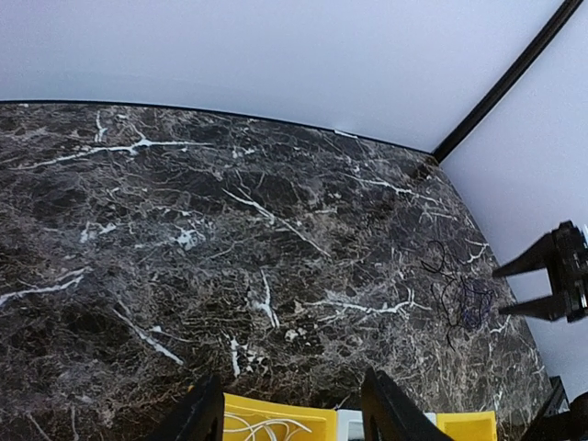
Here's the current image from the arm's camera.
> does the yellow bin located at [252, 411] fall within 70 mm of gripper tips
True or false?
false
